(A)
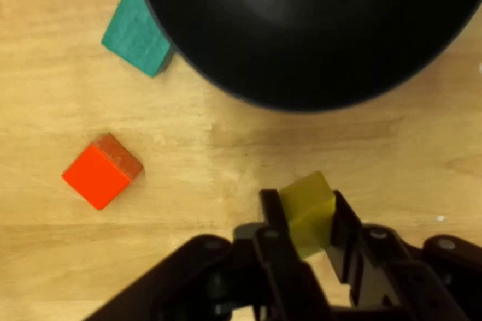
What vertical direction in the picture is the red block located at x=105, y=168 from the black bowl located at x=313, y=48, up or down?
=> Down
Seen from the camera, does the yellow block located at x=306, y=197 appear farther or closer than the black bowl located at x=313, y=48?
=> Closer
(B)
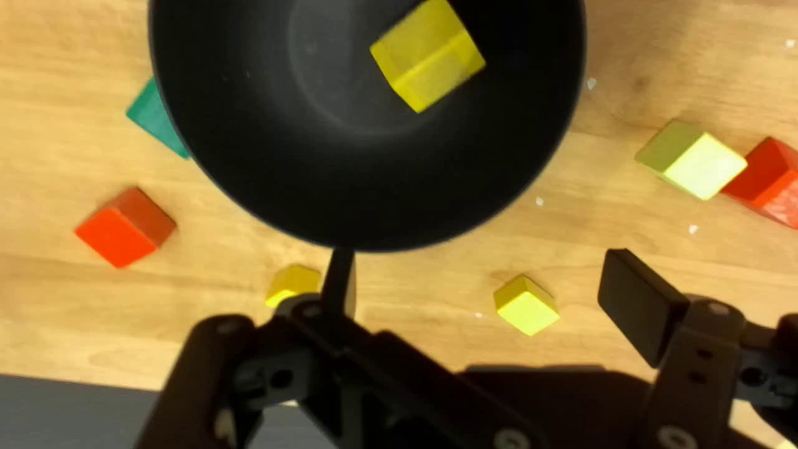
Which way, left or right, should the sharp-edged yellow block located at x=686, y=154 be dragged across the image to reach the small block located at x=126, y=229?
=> Left
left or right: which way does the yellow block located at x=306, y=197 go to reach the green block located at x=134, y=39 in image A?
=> Left
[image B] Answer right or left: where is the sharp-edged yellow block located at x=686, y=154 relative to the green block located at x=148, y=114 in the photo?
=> Right
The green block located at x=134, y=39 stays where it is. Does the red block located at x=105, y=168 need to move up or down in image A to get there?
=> Up
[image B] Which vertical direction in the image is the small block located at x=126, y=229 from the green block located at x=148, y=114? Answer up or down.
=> Down
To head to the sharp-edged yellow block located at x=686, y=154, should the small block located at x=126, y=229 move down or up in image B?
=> Up
